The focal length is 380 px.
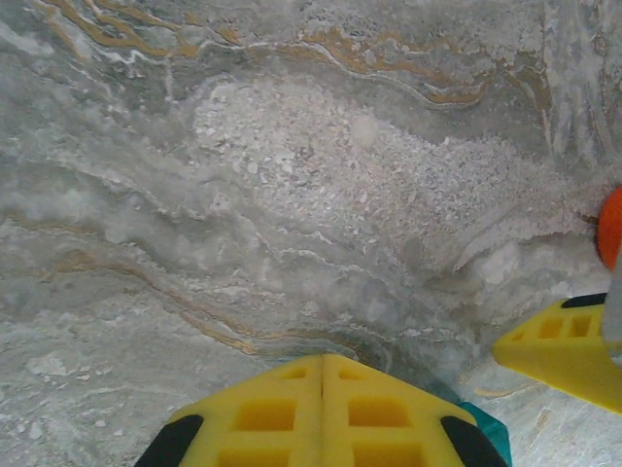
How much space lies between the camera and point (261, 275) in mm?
142

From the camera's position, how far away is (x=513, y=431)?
0.191 metres

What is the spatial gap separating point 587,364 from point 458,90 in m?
0.121

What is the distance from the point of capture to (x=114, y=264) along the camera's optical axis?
12.5cm

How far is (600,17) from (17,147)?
260mm

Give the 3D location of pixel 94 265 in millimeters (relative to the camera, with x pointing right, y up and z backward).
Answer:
(-72, -10, -123)

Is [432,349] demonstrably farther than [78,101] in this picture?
Yes

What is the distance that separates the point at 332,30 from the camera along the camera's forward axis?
145 mm

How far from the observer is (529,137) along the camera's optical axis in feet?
0.593

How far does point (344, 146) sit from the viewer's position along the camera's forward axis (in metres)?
0.150

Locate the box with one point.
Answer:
[489, 428]

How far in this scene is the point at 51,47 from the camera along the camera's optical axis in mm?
115

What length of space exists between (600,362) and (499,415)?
6.5cm

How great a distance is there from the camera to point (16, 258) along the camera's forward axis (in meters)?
0.116

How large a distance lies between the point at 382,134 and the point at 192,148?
0.074 meters

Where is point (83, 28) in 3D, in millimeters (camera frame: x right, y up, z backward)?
(-73, 64, -118)

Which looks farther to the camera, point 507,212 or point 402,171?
point 507,212

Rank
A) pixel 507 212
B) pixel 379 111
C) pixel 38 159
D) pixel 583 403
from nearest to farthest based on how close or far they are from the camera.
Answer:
pixel 38 159
pixel 379 111
pixel 507 212
pixel 583 403
